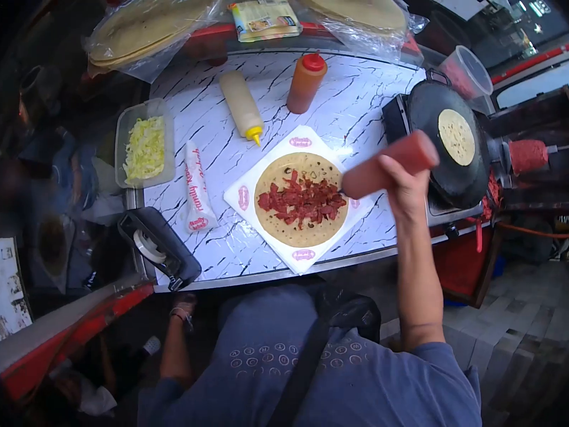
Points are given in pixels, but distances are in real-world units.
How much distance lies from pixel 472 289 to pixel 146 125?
53.36 inches

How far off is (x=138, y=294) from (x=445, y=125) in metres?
0.830

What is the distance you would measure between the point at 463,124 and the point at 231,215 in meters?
0.668

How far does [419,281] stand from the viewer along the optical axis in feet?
1.042

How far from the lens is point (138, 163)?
1.354 feet

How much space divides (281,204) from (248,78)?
1.153 feet

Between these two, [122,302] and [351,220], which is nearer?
[122,302]

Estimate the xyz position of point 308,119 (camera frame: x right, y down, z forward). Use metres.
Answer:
(0.058, -0.237, 0.516)

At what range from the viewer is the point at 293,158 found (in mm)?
499

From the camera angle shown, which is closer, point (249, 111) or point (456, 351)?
point (249, 111)

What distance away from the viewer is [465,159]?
16.23 inches

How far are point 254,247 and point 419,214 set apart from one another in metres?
0.349

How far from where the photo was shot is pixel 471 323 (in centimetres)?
108.0

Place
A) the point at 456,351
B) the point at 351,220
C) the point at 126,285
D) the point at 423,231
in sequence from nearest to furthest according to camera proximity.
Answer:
the point at 423,231 < the point at 126,285 < the point at 351,220 < the point at 456,351

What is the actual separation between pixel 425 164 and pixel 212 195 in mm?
429

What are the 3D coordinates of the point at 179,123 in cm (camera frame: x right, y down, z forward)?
(-26.9, -23.0, 47.7)

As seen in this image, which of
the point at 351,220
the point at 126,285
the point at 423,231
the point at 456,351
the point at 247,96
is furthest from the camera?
the point at 456,351

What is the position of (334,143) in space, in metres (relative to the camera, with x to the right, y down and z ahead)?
(0.122, -0.176, 0.518)

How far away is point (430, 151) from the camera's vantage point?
0.823 feet

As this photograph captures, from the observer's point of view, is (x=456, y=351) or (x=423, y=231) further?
(x=456, y=351)

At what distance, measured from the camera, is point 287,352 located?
26.2 cm

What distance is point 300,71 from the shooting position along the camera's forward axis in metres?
0.355

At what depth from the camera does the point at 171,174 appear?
470mm
